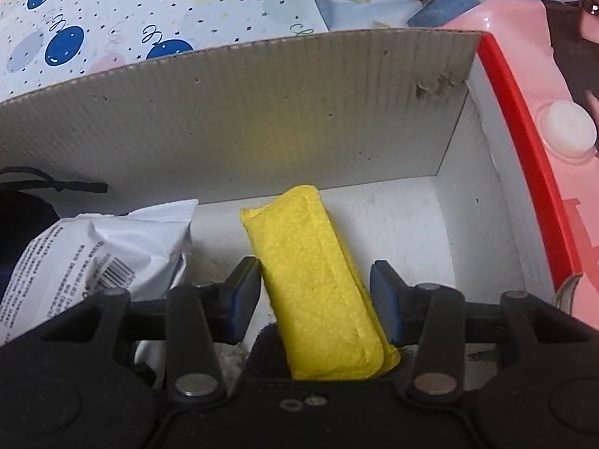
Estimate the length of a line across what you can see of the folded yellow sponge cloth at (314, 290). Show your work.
Real size: about 3.4 cm
Edges: (271, 310), (358, 272)
Apparent size = sqrt((358 - 271)^2 + (310 - 272)^2) = 95 px
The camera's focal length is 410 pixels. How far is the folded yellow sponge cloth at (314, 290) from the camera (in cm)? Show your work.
Distance from the camera = focal length * real size / apparent size = 410 * 3.4 / 95 = 14.7 cm
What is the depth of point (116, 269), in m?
0.131
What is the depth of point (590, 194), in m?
0.185
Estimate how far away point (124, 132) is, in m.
0.150
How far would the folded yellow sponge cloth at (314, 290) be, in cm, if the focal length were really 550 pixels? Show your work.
Distance from the camera = focal length * real size / apparent size = 550 * 3.4 / 95 = 19.7 cm
